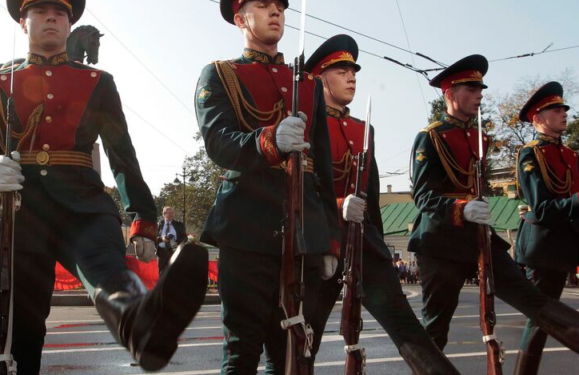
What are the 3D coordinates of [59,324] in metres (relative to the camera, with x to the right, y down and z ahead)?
(-3.40, 2.03, 11.45)

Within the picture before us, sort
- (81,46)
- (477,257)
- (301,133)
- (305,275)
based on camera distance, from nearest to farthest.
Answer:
1. (301,133)
2. (305,275)
3. (477,257)
4. (81,46)

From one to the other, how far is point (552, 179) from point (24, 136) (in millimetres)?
3653

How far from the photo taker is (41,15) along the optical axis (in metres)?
3.49

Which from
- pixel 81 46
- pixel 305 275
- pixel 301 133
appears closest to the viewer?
pixel 301 133

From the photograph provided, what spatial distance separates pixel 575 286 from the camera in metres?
39.8

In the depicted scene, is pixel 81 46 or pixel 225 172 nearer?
pixel 225 172

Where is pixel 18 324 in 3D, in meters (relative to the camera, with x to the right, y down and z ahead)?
(-1.13, 0.57, 3.21)

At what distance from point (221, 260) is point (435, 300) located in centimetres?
189

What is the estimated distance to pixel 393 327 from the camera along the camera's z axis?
390 cm

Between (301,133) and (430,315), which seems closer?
(301,133)

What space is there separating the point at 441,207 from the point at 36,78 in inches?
95.8

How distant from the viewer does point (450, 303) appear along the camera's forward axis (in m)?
4.71

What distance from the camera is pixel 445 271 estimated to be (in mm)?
4710

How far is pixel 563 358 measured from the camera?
8630 millimetres

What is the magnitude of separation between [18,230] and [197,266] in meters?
1.01

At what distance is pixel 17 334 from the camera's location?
3.22 meters

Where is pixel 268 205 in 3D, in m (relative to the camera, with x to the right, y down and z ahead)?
(-0.09, 0.08, 3.34)

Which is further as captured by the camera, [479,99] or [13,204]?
[479,99]

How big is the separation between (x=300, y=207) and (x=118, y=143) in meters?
0.92

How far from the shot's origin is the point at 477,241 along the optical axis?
4.66m

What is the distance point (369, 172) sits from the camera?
456 cm

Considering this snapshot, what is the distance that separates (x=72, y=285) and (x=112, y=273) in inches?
618
